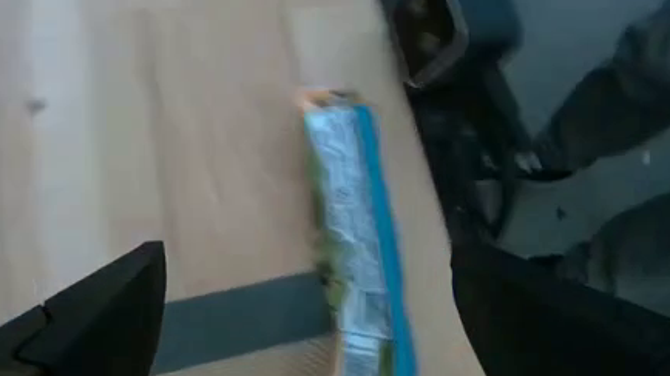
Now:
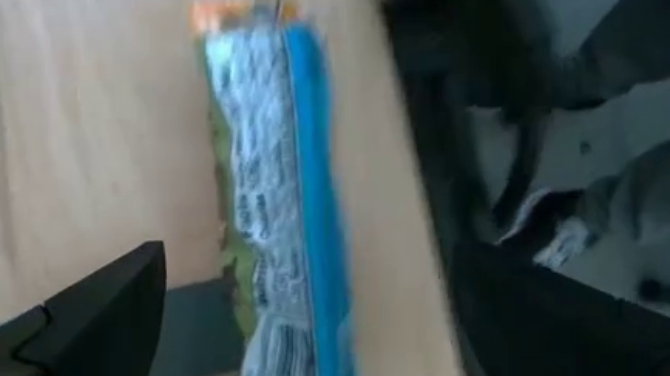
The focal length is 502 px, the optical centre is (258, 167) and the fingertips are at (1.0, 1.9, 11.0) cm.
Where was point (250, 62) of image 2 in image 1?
[336, 127]
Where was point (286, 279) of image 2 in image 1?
[367, 263]
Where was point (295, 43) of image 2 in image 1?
[362, 117]
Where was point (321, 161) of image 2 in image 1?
[383, 191]
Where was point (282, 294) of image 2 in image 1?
[364, 273]
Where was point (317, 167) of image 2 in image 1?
[381, 194]
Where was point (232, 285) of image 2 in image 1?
[326, 272]
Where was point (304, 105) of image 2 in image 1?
[371, 155]
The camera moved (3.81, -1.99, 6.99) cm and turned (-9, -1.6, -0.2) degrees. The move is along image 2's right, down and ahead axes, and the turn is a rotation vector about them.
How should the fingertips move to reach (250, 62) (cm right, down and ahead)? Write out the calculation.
Same point in image 1: (336, 127)
Lens distortion: small
Without the rotation = (336, 127) rotated by (9, 1.6, 0.2) degrees = (353, 46)
Parallax in x = 353 - 250 = 103 px
Pixels from centre = 353 - 258 = 95 px
Depth = (focal length * move right - pixels from centre * move ahead) / parallax = (502 * 3.81 - 95 * 6.99) / 103 = (1912.62 - 664.05) / 103 = 1248.57 / 103 = 12.1 cm
Right of the camera = (x - centre x) * depth / focal length = (250 - 258) * 12.1 / 502 = -0.2 cm
Down from the camera = (y - centre y) * depth / focal length = (62 - 167) * 12.1 / 502 = -2.5 cm
Offset = (right, down, depth) - fingertips = (-0.2, -2.5, 12.1) - (1.0, 1.9, 11.0) = (-1.2, -4.4, 1.1) cm
Is that point where the fingertips would close? no
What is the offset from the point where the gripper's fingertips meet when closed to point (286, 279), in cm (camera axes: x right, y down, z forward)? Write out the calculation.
Same point in image 1: (367, 263)
Lens distortion: small
Without the rotation = (367, 263) rotated by (9, 1.6, 0.2) degrees = (380, 184)
Parallax in y = 184 - 279 = -95 px
Pixels from centre = 184 - 167 = 17 px
Depth = (focal length * move down - pixels from centre * move ahead) / parallax = (502 * (-1.99) - 17 * 6.99) / (-95) = (-998.98 - 118.83) / (-95) = -1117.81 / (-95) = 11.8 cm
Right of the camera = (x - centre x) * depth / focal length = (286 - 258) * 11.8 / 502 = 0.7 cm
Down from the camera = (y - centre y) * depth / focal length = (279 - 167) * 11.8 / 502 = 2.6 cm
Offset = (right, down, depth) - fingertips = (0.7, 2.6, 11.8) - (1.0, 1.9, 11.0) = (-0.3, 0.7, 0.8) cm
Is that point where the fingertips would close? maybe
